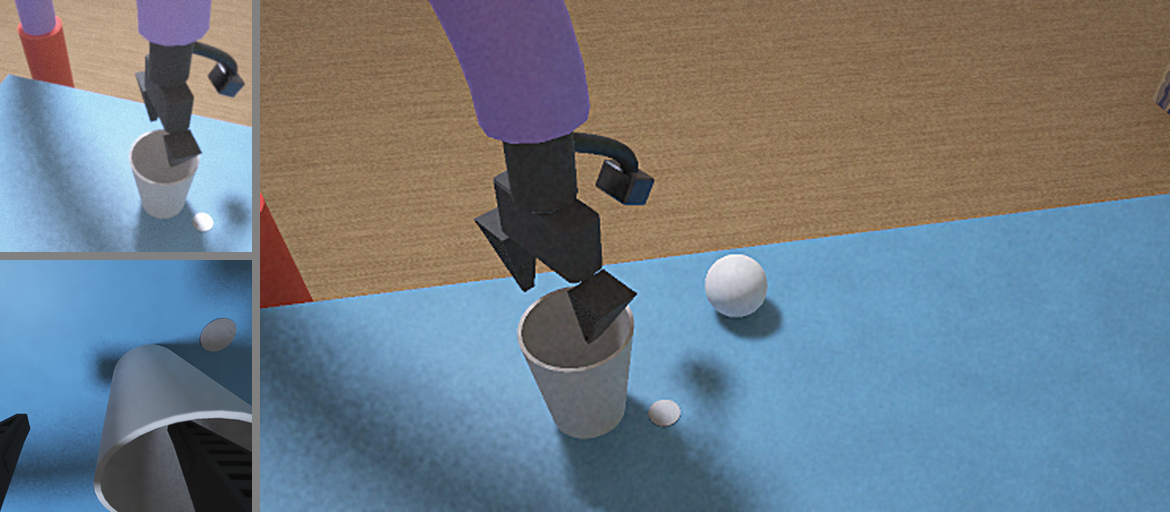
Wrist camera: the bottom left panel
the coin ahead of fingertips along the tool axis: 0.069 m
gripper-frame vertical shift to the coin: up 0.027 m
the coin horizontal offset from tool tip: right 0.091 m
